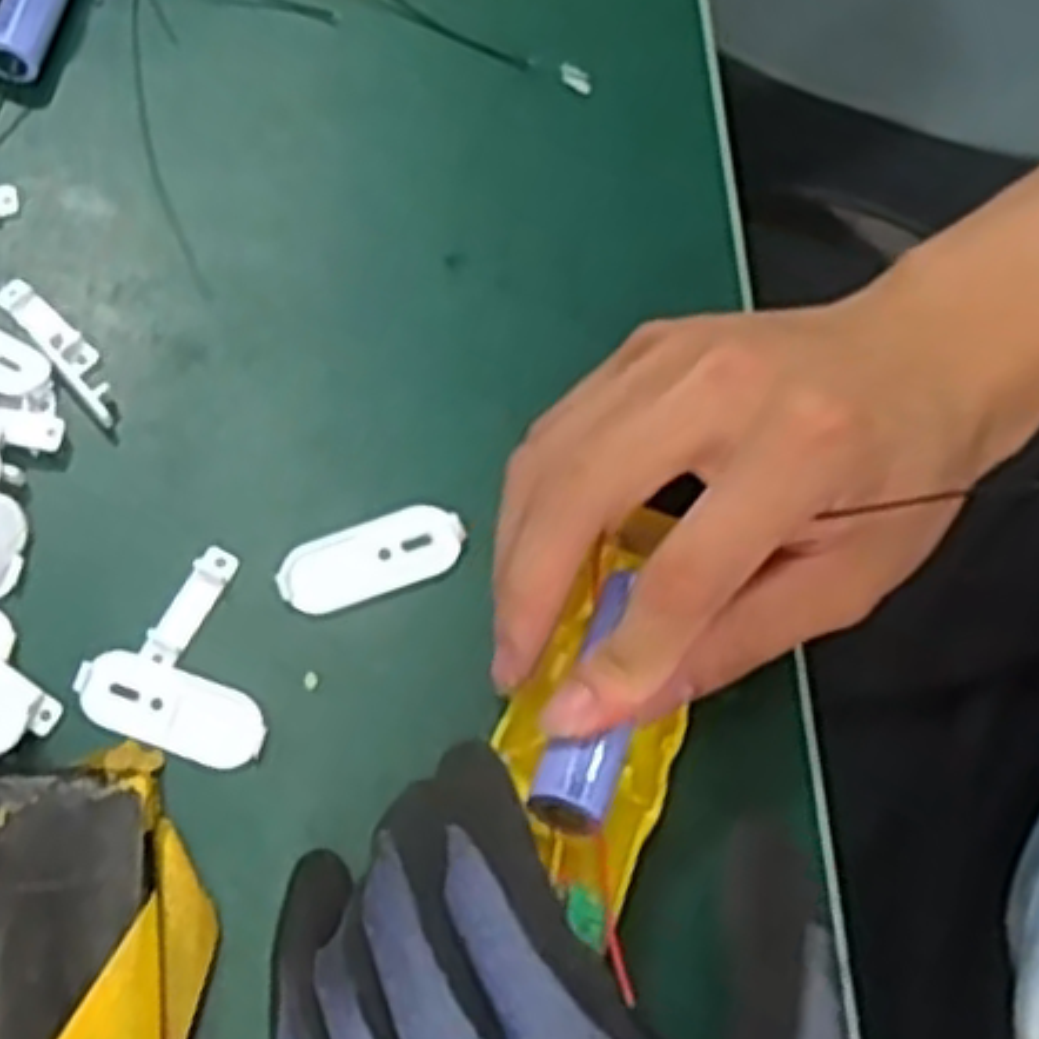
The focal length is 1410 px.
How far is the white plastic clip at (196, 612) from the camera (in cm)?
37.2
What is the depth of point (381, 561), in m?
0.372
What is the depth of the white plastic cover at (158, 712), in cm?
36.1
